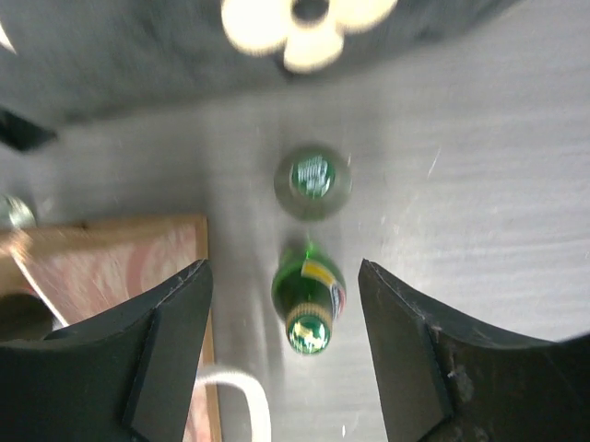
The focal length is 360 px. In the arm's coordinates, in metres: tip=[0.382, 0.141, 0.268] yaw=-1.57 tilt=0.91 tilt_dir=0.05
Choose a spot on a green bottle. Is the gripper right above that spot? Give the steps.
Green bottle: pixel (308, 283)
Going straight down, the gripper lands at: (302, 249)
Error right in the image ≈ 0.008 m
Error up in the image ≈ -0.021 m
Image right, in the arm's axes = (cos(yaw), sin(yaw)) = (cos(-1.57), sin(-1.57)) = (0.001, -1.000)
Image up, in the arm's axes = (-sin(yaw), cos(yaw)) = (1.000, 0.001)
Move = error right × image right + error up × image up = 0.008 × (0.001, -1.000) + (-0.021) × (1.000, 0.001) = (-0.021, -0.008) m
New position = tip + move = (0.382, 0.141) + (-0.021, -0.008) = (0.361, 0.133) m
Length of the move = √((-0.021)² + (-0.008)²) = 0.022 m
Lined up (within 0.02 m)? 0.022 ≥ 0.02, so no
